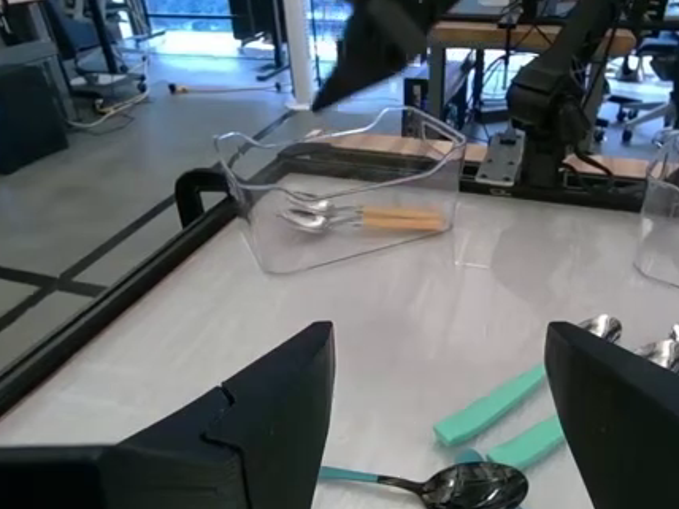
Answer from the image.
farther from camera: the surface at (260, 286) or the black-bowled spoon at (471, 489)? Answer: The surface at (260, 286)
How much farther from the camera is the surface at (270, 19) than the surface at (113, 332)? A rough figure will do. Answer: Approximately 3.99 metres
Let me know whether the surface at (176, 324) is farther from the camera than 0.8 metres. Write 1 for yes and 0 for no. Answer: 0
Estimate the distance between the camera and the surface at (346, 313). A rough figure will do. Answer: Approximately 0.48 metres
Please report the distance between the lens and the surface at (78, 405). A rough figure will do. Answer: Approximately 0.41 metres
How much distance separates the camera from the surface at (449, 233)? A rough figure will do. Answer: Approximately 0.58 metres
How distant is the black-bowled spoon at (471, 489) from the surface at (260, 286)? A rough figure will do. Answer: Approximately 0.29 metres
